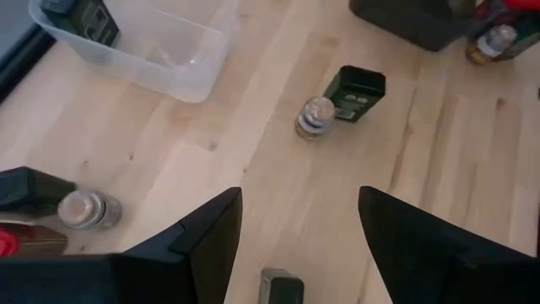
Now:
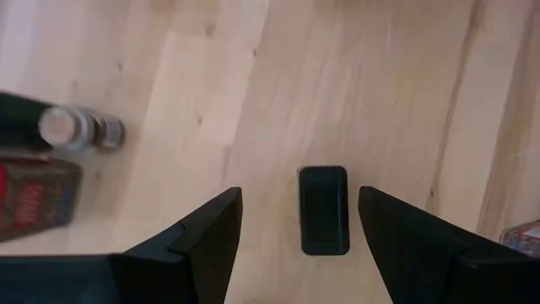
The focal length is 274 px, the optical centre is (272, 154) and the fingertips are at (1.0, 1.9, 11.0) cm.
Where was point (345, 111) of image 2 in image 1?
[303, 229]
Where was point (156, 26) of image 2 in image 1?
[170, 134]
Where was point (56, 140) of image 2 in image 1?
[72, 220]
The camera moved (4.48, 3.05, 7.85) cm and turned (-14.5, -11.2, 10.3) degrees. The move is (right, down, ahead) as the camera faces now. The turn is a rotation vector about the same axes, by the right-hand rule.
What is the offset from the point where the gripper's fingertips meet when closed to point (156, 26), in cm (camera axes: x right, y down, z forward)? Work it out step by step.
Same point in image 1: (170, 134)
Lens distortion: small
With the camera's turn undone = (170, 134) rotated by (14.5, 11.2, -10.3) degrees = (216, 79)
Shift in x = 216 - 156 = 60 px
Pixels from centre = 216 - 272 = -56 px
Depth = (focal length · move right - pixels from centre · move ahead) / shift = (274 · 4.48 - (-56) · 7.85) / 60 = (1227.52 - (-439.6)) / 60 = 1667.12 / 60 = 27.8 cm
Right of the camera ≈ -11.9 cm
Down from the camera ≈ -13.1 cm
From the fingertips = (right, down, depth) - fingertips = (-11.9, -13.1, 27.8) - (1.0, 1.9, 11.0) = (-12.9, -15.0, 16.8) cm
Between the fingers? no
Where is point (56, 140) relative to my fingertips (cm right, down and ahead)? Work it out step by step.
Same point in image 1: (72, 220)
Lens distortion: small
With the camera's turn undone = (72, 220) rotated by (14.5, 11.2, -10.3) degrees = (157, 172)
Shift in x = 157 - 56 = 101 px
Pixels from centre = 157 - 272 = -115 px
Depth = (focal length · move right - pixels from centre · move ahead) / shift = (274 · 4.48 - (-115) · 7.85) / 101 = (1227.52 - (-902.75)) / 101 = 2130.27 / 101 = 21.1 cm
Right of the camera ≈ -16.8 cm
Down from the camera ≈ -1.1 cm
From the fingertips = (right, down, depth) - fingertips = (-16.8, -1.1, 21.1) - (1.0, 1.9, 11.0) = (-17.8, -3.0, 10.1) cm
Between the fingers? no
